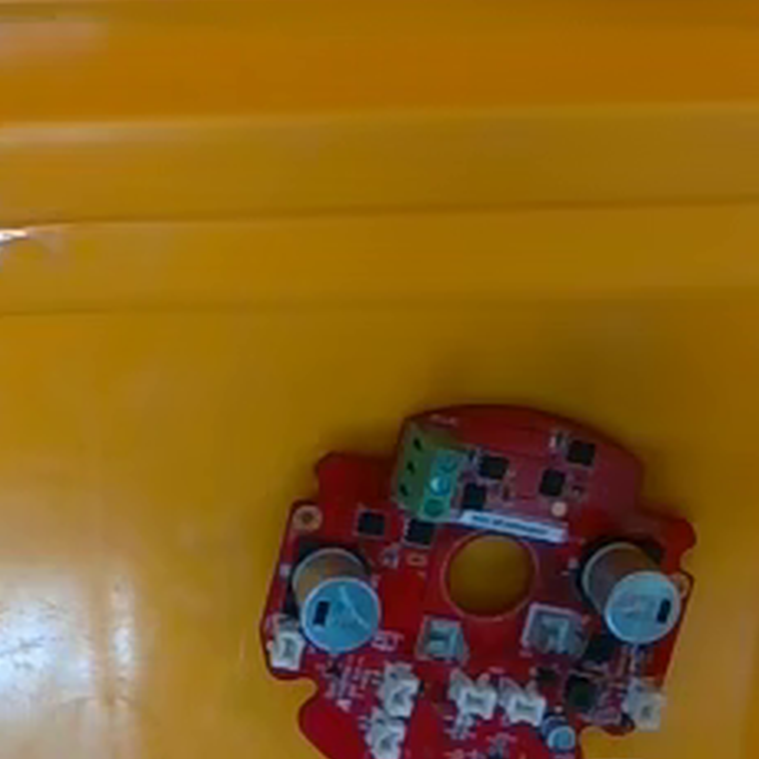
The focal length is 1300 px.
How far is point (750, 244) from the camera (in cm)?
19.2
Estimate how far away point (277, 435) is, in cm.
27.2
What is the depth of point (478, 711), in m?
0.279
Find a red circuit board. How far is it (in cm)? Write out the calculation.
Location: (474, 602)
Edges: (280, 558), (670, 649)
Apparent span = sqrt((670 - 280)^2 + (649 - 558)^2) = 400 px
Actual span ≈ 8.8 cm
Depth = focal length * actual span / apparent span = 1300 * 8.8 / 400 = 28.6 cm
